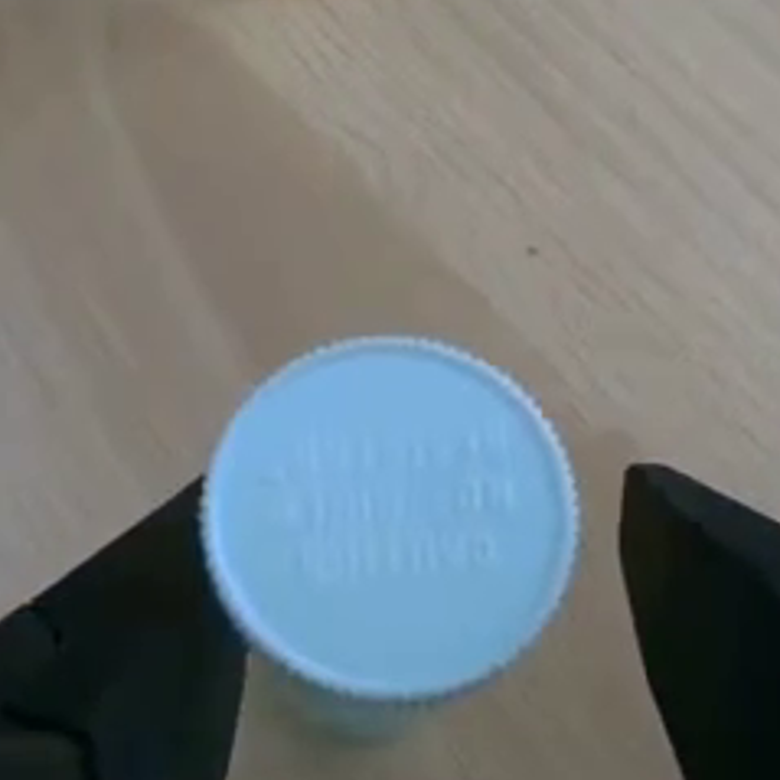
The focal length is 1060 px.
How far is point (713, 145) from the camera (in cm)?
16.2
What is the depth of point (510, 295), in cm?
15.0
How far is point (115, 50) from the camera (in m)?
0.167
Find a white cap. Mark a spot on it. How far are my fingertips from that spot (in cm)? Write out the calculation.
Where the fingertips would meet: at (458, 507), depth ≈ 10.9 cm
White cap: at (386, 491), depth ≈ 7.5 cm
Ahead = object depth - fingertip depth = 7.5 - 10.9 = -3.4 cm
Right of the fingertips ≈ -0.8 cm
Down from the fingertips ≈ -0.7 cm
Straight-line distance = √(ahead² + right² + down²) = √((-3.4)² + (-0.8)² + (-0.7)²) = 3.6 cm
